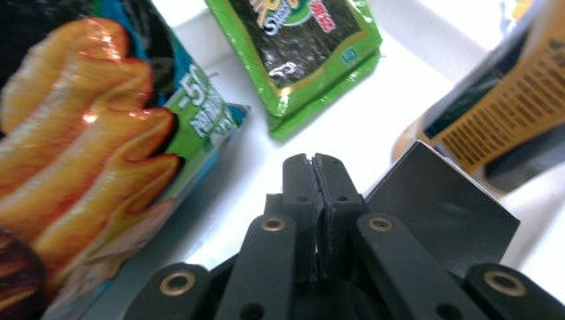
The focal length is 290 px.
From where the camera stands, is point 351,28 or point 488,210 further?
point 351,28

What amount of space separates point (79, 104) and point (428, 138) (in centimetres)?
14.3

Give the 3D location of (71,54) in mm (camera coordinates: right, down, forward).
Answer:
(-53, -27, 72)

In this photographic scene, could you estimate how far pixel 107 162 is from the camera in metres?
0.085

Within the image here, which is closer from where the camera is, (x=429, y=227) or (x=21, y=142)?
(x=21, y=142)

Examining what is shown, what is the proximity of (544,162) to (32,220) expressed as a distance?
6.75 inches

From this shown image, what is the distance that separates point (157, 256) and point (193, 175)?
5.2 cm

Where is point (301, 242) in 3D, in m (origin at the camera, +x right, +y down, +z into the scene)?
(0.005, 0.023, 0.080)

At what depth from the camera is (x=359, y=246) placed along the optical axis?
0.229ft

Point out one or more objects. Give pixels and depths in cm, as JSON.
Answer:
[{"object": "bottle", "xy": [513, 100], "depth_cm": 10.2}, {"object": "seaweed packet", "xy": [300, 55], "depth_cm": 17.7}]

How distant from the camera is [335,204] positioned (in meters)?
0.080

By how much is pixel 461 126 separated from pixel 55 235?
15.2 centimetres

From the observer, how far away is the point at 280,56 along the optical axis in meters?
0.171

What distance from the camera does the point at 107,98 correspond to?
0.266 feet

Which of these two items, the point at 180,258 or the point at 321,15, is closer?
the point at 180,258

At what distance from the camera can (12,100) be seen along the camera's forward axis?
67 millimetres

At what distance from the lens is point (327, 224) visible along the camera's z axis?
8.0cm

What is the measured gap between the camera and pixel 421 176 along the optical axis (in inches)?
4.26
